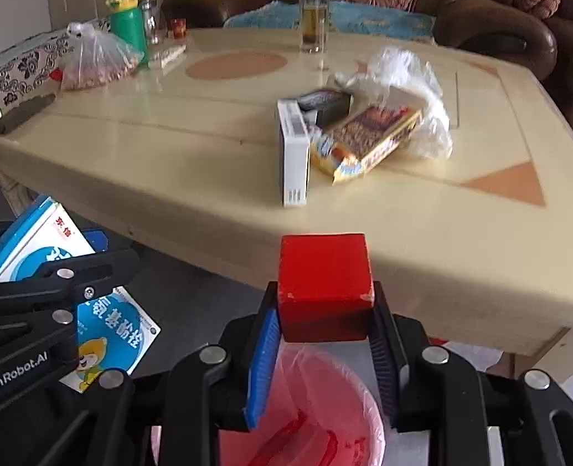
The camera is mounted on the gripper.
(1) In this picture, how far from the camera is the brown snack packet at pixel (x=367, y=143)? A rough figure will do.
Solution: Around 31 centimetres.
(2) Can you tell how far the pink-lined trash bin at pixel (x=317, y=447) is from the camera? A rough figure will do.
Solution: Approximately 51 centimetres.
(3) What is the depth value of the red box at pixel (x=325, y=284)? A rough figure will do.
Solution: Depth: 11 centimetres.
(4) Estimate how far the table at pixel (x=173, y=165) lies from the dark box at pixel (x=323, y=104) in the physical scene. A rough figure will do.
Solution: About 18 centimetres.
(5) Distance of the table at pixel (x=173, y=165) from the lens? A rough figure will do.
Solution: 36 centimetres or so.
(6) Guess how far the green flask at pixel (x=127, y=18) is from the lens. A rough figure will do.
Solution: Roughly 61 centimetres.
(7) Camera-to-dark box at pixel (x=323, y=104) range? A rough figure will do.
Solution: Roughly 38 centimetres.
(8) Not the pixel distance, the real one: how far is the red box at pixel (x=325, y=284) from the brown snack packet at pixel (x=367, y=143)? A rough figure will do.
Solution: Around 24 centimetres.
